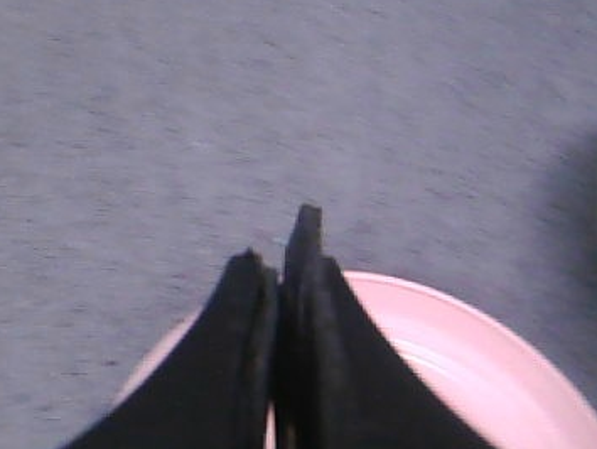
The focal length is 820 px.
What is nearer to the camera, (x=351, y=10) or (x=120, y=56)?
(x=120, y=56)

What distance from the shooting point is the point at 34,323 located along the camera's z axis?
0.36 m

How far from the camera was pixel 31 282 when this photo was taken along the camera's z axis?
14.69 inches

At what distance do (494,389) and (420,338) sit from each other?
34 mm

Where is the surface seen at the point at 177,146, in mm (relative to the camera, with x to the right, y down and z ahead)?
(-62, -40, 421)

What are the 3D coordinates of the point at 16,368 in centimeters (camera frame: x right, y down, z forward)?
(-11.6, 5.9, 35.1)

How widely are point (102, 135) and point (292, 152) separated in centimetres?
9.8

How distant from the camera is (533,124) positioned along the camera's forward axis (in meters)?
0.44

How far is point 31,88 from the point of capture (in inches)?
17.26

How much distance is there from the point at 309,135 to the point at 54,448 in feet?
0.63

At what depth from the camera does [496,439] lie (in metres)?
0.34

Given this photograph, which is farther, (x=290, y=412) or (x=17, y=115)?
(x=17, y=115)

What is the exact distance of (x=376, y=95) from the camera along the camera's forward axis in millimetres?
448

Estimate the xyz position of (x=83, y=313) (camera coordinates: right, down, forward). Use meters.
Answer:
(-0.093, 0.038, 0.366)

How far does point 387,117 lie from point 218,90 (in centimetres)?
9.3

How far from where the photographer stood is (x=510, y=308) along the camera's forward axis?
37.5 centimetres

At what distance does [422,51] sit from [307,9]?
2.91 inches

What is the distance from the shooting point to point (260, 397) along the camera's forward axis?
9.4cm

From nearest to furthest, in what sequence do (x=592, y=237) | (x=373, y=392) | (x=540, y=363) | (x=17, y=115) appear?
(x=373, y=392) < (x=540, y=363) < (x=592, y=237) < (x=17, y=115)

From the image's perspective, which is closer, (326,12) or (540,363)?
(540,363)

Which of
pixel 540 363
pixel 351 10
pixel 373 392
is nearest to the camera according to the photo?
pixel 373 392

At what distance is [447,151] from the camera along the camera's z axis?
0.43 meters

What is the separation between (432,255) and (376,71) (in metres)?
0.12
